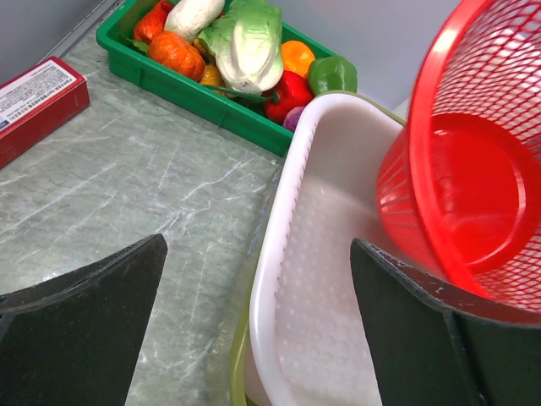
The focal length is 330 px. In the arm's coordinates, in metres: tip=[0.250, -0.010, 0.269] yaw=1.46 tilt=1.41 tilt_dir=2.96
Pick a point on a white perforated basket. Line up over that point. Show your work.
White perforated basket: pixel (313, 359)
Going straight down, the gripper lands at: (162, 327)
Error right in the image ≈ 0.169 m
Error up in the image ≈ -0.025 m
Image right, in the arm's axes = (cos(yaw), sin(yaw)) = (cos(1.46), sin(1.46)) = (0.111, 0.994)
Image up, in the arm's axes = (-sin(yaw), cos(yaw)) = (-0.994, 0.111)
Move = error right × image right + error up × image up = 0.169 × (0.111, 0.994) + (-0.025) × (-0.994, 0.111) = (0.044, 0.165) m
Goal = tip + move = (0.250, -0.010) + (0.044, 0.165) = (0.294, 0.155) m
Length of the move = √(0.044² + 0.165²) = 0.171 m
Lined up before the move (within 0.02 m)? 0.171 ≥ 0.02, so no
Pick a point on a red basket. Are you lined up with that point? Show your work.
Red basket: pixel (459, 181)
Going straight down, the gripper lands at: (162, 327)
Error right in the image ≈ 0.222 m
Error up in the image ≈ 0.120 m
Image right, in the arm's axes = (cos(yaw), sin(yaw)) = (cos(1.46), sin(1.46)) = (0.111, 0.994)
Image up, in the arm's axes = (-sin(yaw), cos(yaw)) = (-0.994, 0.111)
Move = error right × image right + error up × image up = 0.222 × (0.111, 0.994) + 0.120 × (-0.994, 0.111) = (-0.095, 0.234) m
Goal = tip + move = (0.250, -0.010) + (-0.095, 0.234) = (0.155, 0.224) m
Length of the move = √((-0.095)² + 0.234²) = 0.253 m
Lined up (within 0.02 m)? 0.253 ≥ 0.02, so no
